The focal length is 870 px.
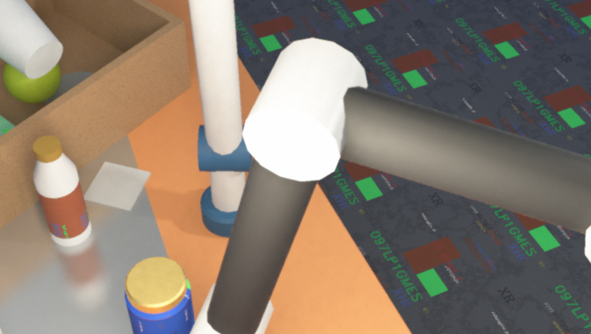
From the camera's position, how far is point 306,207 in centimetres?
64.9

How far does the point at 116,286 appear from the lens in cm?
102.3

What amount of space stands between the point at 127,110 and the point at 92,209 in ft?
0.481

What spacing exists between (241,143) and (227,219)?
11.7cm

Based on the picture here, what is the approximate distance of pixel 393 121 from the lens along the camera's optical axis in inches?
22.09

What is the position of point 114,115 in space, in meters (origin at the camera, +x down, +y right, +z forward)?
(-0.068, -0.238, 1.147)

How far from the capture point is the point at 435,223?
206.8 cm

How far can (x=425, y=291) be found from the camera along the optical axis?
1940 mm

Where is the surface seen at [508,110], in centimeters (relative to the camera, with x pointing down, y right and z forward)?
(-15.2, 57.0, 233.0)

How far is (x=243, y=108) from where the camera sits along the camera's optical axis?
4.024 feet

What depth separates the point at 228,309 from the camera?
2.478 feet

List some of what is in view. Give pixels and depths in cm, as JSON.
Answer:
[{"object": "tile", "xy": [117, 186], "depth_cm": 112.2}]

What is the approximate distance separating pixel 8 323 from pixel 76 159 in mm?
238

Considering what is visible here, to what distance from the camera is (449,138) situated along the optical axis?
561mm
